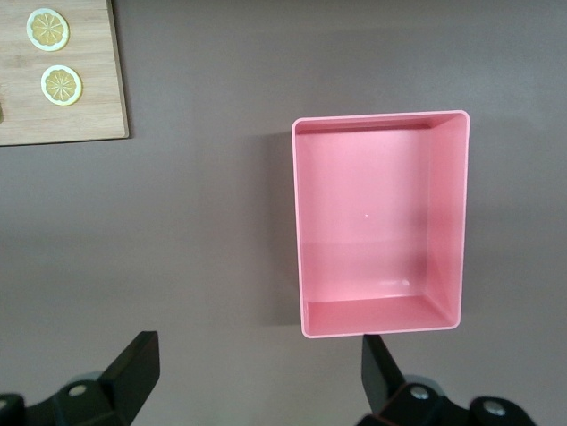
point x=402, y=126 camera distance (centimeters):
55.9
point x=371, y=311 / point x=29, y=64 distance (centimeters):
66.1
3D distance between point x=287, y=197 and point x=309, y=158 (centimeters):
7.3
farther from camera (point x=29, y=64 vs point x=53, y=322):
point x=53, y=322
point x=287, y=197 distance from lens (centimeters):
58.0
